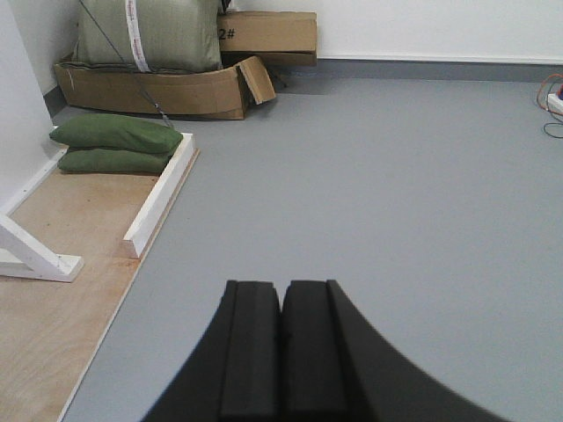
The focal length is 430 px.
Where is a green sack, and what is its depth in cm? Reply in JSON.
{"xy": [86, 131], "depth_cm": 168.4}
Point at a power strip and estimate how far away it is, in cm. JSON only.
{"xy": [554, 101], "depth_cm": 215.8}
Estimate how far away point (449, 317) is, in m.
1.184
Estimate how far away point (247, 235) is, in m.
1.465
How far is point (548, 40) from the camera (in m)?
2.282
